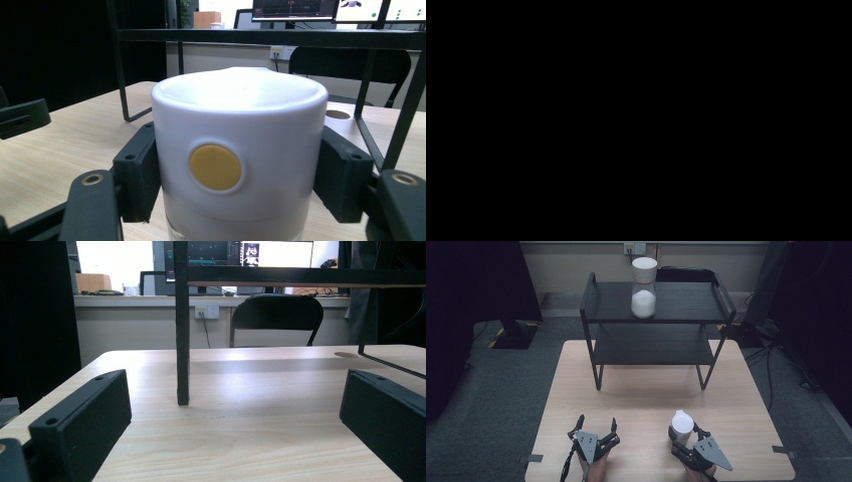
Q: which of pixel (112, 147) and the canister at (239, 151) does the camera see from farther away
A: pixel (112, 147)
Q: Give the depth of the round yellow button at (215, 167) relative to the camera. Report lengths in meters.
A: 0.062 m
Q: Would you say pixel (342, 55) is behind pixel (136, 75), depth-wise, from the camera's view? Yes or no?
A: no
Q: From this vantage point, how far off is pixel (210, 195)? Report lengths in meters.
A: 0.066 m
Q: By how much does the camera's distance to pixel (98, 75) exceed its distance to pixel (59, 12)? Report lengths in meters.
A: 0.267 m
Q: What's the camera depth reading for pixel (71, 51)? Report lengths in meters.
A: 1.237 m
